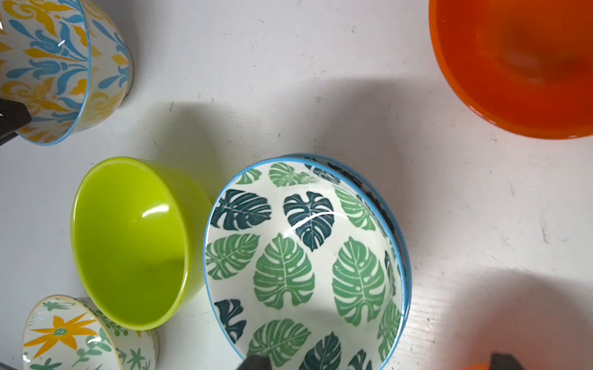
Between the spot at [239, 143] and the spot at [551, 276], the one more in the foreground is the spot at [551, 276].
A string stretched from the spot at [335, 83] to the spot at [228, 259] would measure 12.4cm.
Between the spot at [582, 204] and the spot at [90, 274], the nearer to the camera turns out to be the spot at [582, 204].
